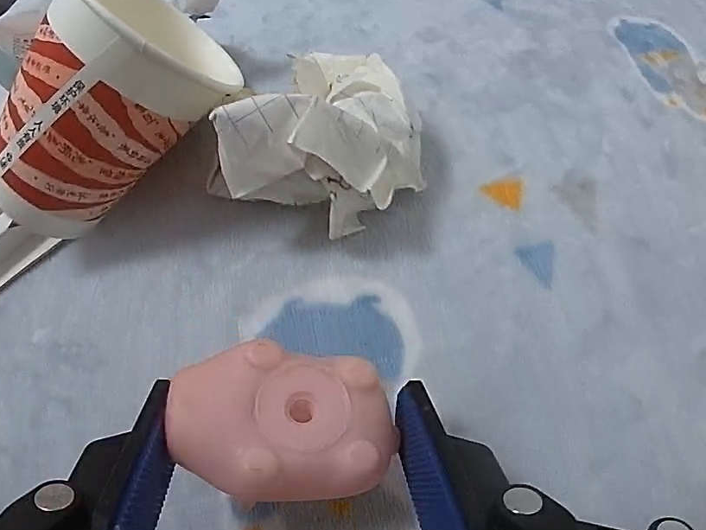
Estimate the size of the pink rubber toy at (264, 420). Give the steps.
True span ≈ 4.4 cm
Opposite edges: (165, 427), (390, 413)
Apparent span = √((390 - 165)² + (427 - 413)²) = 225 px
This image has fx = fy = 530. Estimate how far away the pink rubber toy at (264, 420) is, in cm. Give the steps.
Depth = focal length × true span / apparent span = 530 × 4.4 / 225 = 10.4 cm
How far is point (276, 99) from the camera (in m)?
0.139
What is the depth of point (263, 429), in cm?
9.7
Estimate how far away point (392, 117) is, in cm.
16.1
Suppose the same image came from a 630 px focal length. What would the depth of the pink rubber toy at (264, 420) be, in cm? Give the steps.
Depth = focal length × true span / apparent span = 630 × 4.4 / 225 = 12.3 cm
